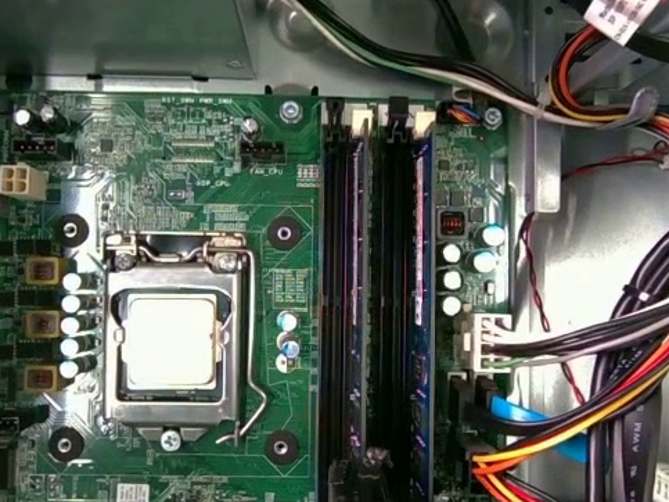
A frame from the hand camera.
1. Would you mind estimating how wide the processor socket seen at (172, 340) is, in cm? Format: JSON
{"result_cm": 3.1}
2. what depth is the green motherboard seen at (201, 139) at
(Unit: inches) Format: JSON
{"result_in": 7.7}
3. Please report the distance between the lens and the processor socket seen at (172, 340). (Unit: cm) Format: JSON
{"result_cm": 18.7}
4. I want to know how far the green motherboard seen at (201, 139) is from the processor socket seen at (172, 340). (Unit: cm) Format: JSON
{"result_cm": 7.2}
